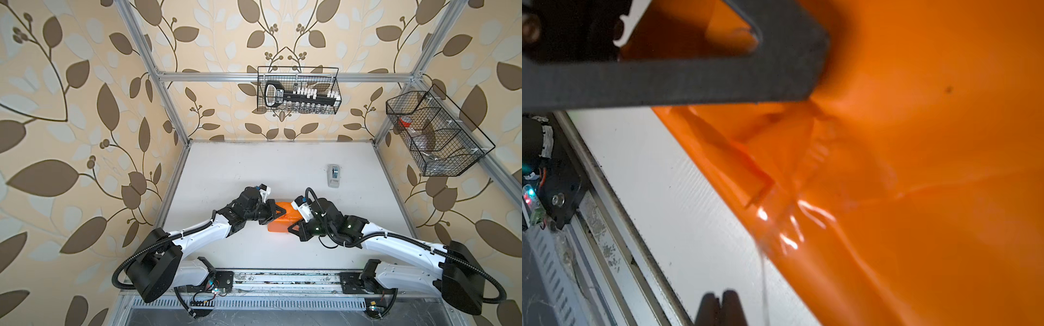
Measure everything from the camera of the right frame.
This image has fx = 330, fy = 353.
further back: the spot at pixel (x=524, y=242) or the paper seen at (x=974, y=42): spot at pixel (x=524, y=242)
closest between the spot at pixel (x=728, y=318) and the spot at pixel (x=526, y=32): spot at pixel (x=526, y=32)
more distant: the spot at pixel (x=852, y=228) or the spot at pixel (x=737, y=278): spot at pixel (x=737, y=278)
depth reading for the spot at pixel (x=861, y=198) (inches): 3
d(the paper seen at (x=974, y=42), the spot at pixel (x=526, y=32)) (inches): 4
